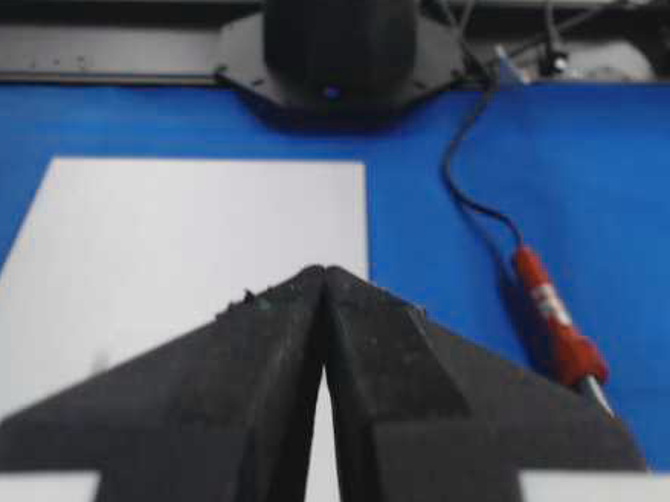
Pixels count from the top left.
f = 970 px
depth to the spot at (289, 168) (inches)	25.9
the spot at (124, 260) compared to the spot at (392, 135), nearer	spot at (124, 260)
dist the spot at (392, 135) to the spot at (124, 260) (inches)	9.0
range to the spot at (644, 151) (inches)	27.8
the spot at (260, 104) ↔ the spot at (54, 258) distance (inches)	9.0
direct distance the spot at (644, 151)–the spot at (98, 267) (inches)	15.6
the spot at (98, 267) depth value (inches)	22.1
